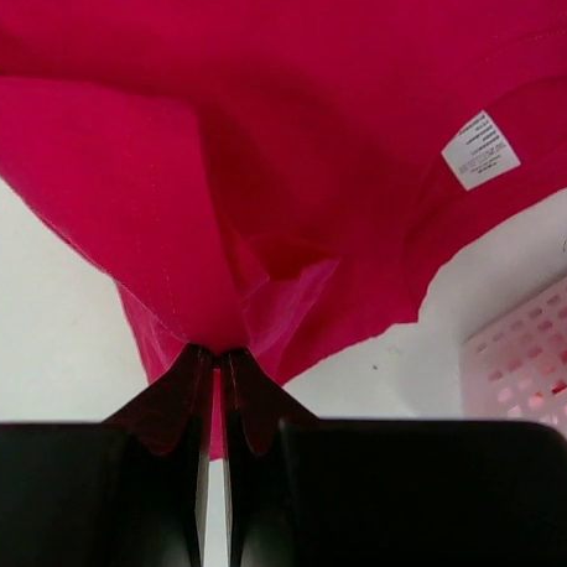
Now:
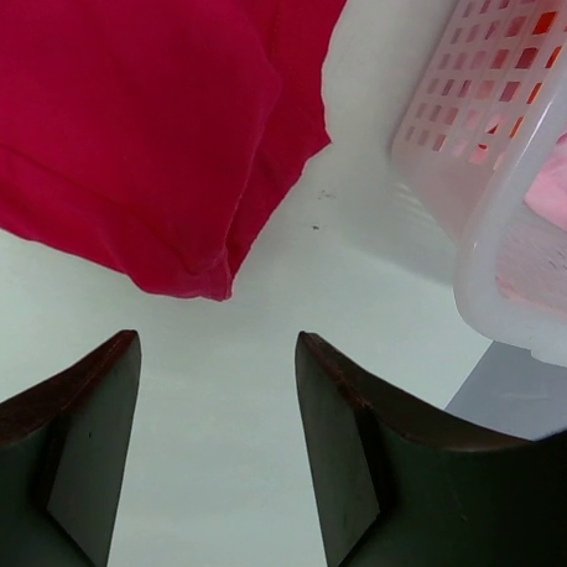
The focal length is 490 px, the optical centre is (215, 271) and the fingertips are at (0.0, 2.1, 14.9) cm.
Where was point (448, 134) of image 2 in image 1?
[504, 377]
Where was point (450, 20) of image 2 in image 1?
[560, 279]
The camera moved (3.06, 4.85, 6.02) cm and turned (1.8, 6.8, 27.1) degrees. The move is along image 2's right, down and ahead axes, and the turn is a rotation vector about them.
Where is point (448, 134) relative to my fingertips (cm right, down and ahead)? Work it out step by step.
In image 1: (504, 377)
Lens distortion: small
With the camera's turn undone = (504, 377) rotated by (-1.8, -6.8, -27.1) degrees = (451, 263)
Parallax in y = 263 - 134 = 129 px
Pixels from centre = 263 - 271 = -8 px
Depth = (focal length · move down - pixels from centre · move ahead) / parallax = (490 · 4.85 - (-8) · 6.02) / 129 = (2376.5 - (-48.16)) / 129 = 2424.66 / 129 = 18.8 cm
Right of the camera = (x - centre x) · depth / focal length = (448 - 215) · 18.8 / 490 = 8.9 cm
Down from the camera = (y - centre y) · depth / focal length = (134 - 271) · 18.8 / 490 = -5.3 cm
Offset = (right, down, depth) - fingertips = (8.9, -5.3, 18.8) - (0.0, 2.1, 14.9) = (8.9, -7.4, 3.9) cm
Would the fingertips close on that exact spot? no
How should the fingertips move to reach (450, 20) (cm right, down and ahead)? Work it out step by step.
In image 1: (560, 279)
Lens distortion: small
With the camera's turn undone = (560, 279) rotated by (-1.8, -6.8, -27.1) degrees = (453, 159)
Parallax in y = 159 - 20 = 139 px
Pixels from centre = 159 - 271 = -112 px
Depth = (focal length · move down - pixels from centre · move ahead) / parallax = (490 · 4.85 - (-112) · 6.02) / 139 = (2376.5 - (-674.24)) / 139 = 3050.74 / 139 = 21.9 cm
Right of the camera ≈ 10.6 cm
Down from the camera ≈ -11.4 cm
Offset = (right, down, depth) - fingertips = (10.6, -11.4, 21.9) - (0.0, 2.1, 14.9) = (10.6, -13.5, 7.0) cm
Would the fingertips close on that exact spot? no
